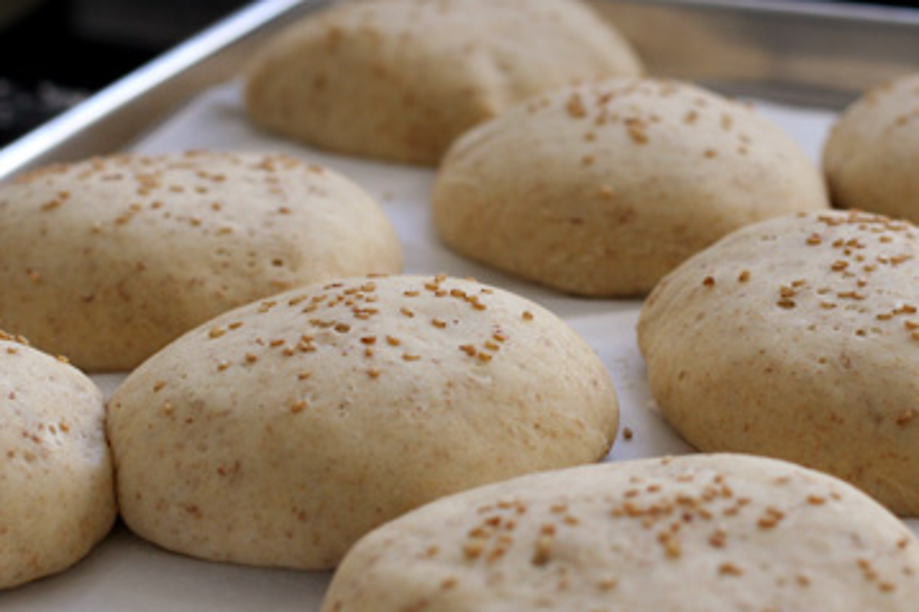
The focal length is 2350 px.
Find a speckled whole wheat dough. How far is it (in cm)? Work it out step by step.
Position in the image: (346, 413)
Edge pixels: (116, 464), (597, 362)
Size in pixels = √((597 − 116)² + (464 − 362)²) = 492 px
Real size ≈ 10.8 cm
Depth = focal length × real size / size in pixels = 2350 × 10.8 / 492 = 51.6 cm
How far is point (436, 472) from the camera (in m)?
0.51
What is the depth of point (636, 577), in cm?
44.9
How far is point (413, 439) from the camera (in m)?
0.51
